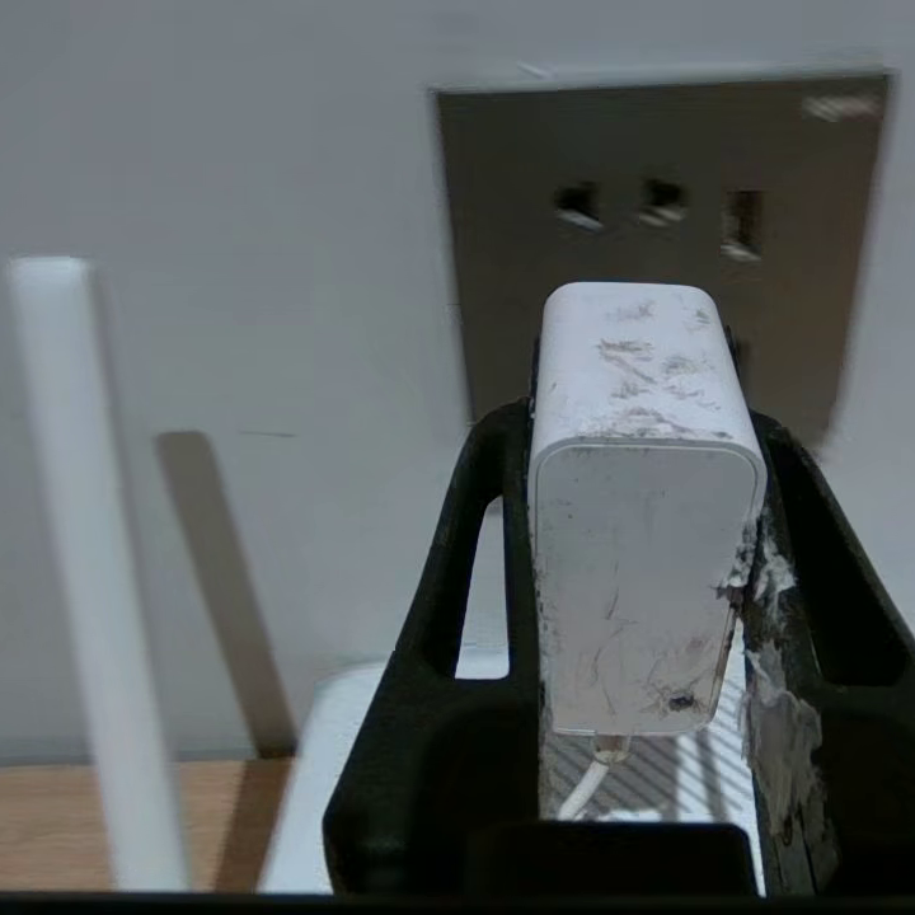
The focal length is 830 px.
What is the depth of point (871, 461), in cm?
21.8
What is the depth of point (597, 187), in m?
0.17
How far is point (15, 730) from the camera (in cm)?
25.9
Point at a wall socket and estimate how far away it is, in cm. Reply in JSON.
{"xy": [685, 182], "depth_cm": 17.0}
